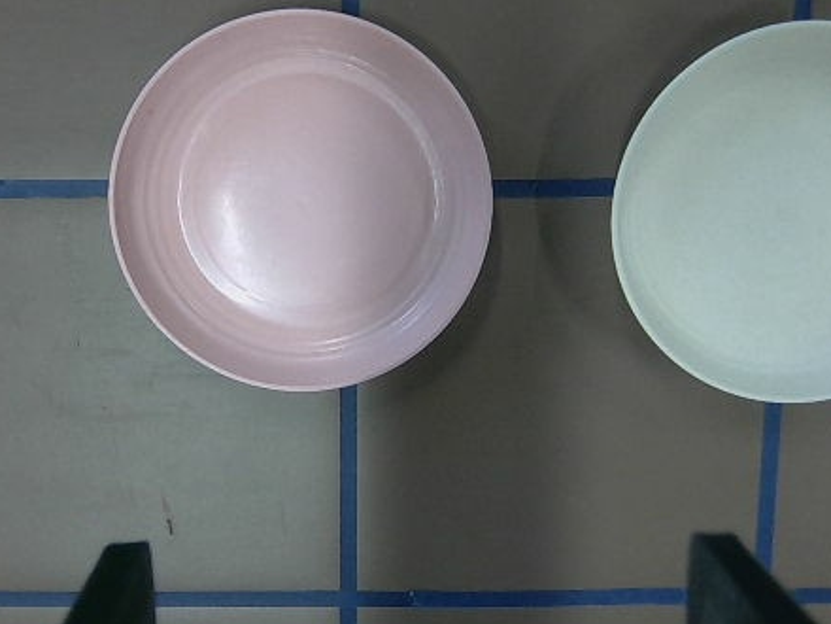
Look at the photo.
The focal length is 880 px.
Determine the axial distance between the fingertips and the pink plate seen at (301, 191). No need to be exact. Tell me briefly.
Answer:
Around 13 inches forward.
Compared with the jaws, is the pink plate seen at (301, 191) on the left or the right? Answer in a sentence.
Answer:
That's left.
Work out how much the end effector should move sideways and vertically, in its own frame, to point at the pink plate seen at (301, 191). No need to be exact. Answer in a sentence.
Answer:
In the end effector's frame, pointing the fingers straight at the pink plate seen at (301, 191) calls for a shift of 2 inches left and 2 inches up.
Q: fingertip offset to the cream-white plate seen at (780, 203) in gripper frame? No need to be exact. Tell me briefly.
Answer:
Should be 9 inches right, 2 inches up and 13 inches forward.
